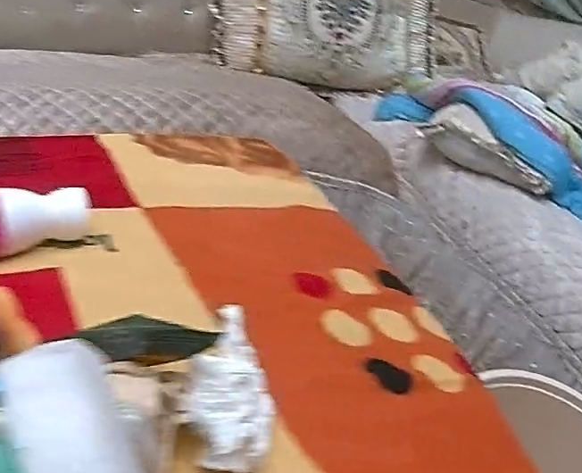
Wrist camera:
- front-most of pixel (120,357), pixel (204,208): pixel (120,357)
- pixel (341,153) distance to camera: 1.255m
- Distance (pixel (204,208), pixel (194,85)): 0.839m
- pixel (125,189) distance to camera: 0.471m
